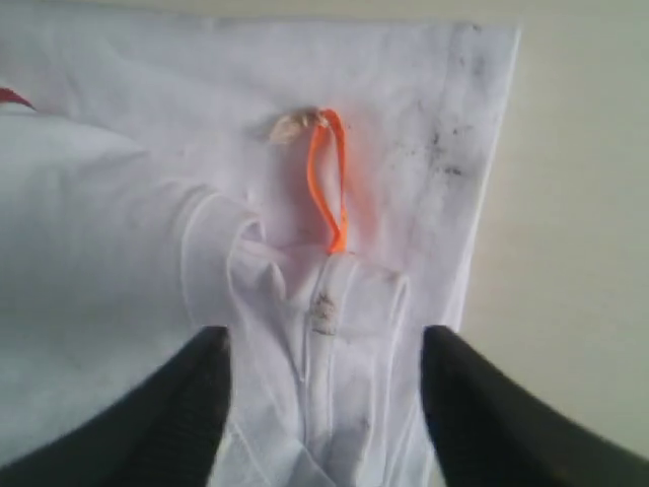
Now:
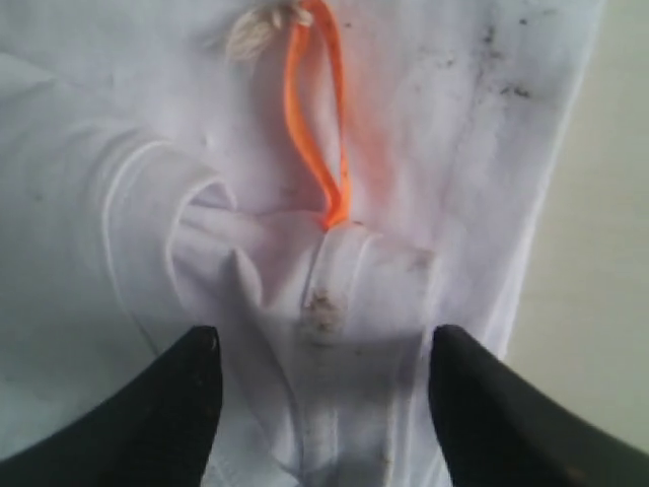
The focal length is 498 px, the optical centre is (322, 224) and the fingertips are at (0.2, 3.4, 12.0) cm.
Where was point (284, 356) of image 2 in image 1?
[295, 344]
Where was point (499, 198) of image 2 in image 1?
[446, 237]
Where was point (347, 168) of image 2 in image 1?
[345, 216]
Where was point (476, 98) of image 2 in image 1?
[429, 174]
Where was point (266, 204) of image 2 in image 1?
[287, 239]
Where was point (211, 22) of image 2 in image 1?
[260, 120]
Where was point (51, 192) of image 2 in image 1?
[143, 223]
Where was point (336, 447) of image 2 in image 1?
[331, 417]
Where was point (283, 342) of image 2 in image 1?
[296, 332]
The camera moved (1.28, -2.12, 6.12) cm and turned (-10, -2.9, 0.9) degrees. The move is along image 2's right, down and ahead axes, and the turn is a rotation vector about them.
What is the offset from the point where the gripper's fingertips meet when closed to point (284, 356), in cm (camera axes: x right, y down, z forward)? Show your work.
Same point in image 1: (295, 344)
Lens distortion: small
Corrected for the turn = (295, 344) rotated by (10, 2.9, -0.9) degrees = (322, 255)
Disparity in y = 255 − 356 = -101 px
Pixels from centre = 255 − 224 = 31 px
Depth = (focal length × move down − pixels from centre × move ahead) ÷ disparity = (498 × (-2.12) − 31 × 6.12) ÷ (-101) = (-1055.76 − 189.72) ÷ (-101) = -1245.48 ÷ (-101) = 12.3 cm
Right of the camera = (x − centre x) × depth ÷ focal length = (284 − 322) × 12.3 ÷ 498 = -0.9 cm
Down from the camera = (y − centre y) × depth ÷ focal length = (356 − 224) × 12.3 ÷ 498 = 3.3 cm
Offset = (right, down, depth) − fingertips = (-0.9, 3.3, 12.3) − (0.2, 3.4, 12.0) = (-1.1, -0.1, 0.3) cm
Between the fingers? yes
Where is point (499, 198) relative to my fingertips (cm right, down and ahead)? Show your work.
Same point in image 1: (446, 237)
Lens distortion: small
Corrected for the turn = (446, 237) rotated by (10, 2.9, -0.9) degrees = (474, 147)
Disparity in y = 147 − 198 = -51 px
Pixels from centre = 147 − 224 = -77 px
Depth = (focal length × move down − pixels from centre × move ahead) ÷ disparity = (498 × (-2.12) − (-77) × 6.12) ÷ (-51) = (-1055.76 − (-471.24)) ÷ (-51) = -584.52 ÷ (-51) = 11.5 cm
Right of the camera = (x − centre x) × depth ÷ focal length = (499 − 322) × 11.5 ÷ 498 = 4.1 cm
Down from the camera = (y − centre y) × depth ÷ focal length = (198 − 224) × 11.5 ÷ 498 = -0.6 cm
Offset = (right, down, depth) − fingertips = (4.1, -0.6, 11.5) − (0.2, 3.4, 12.0) = (3.9, -4.0, -0.5) cm
Between the fingers? no
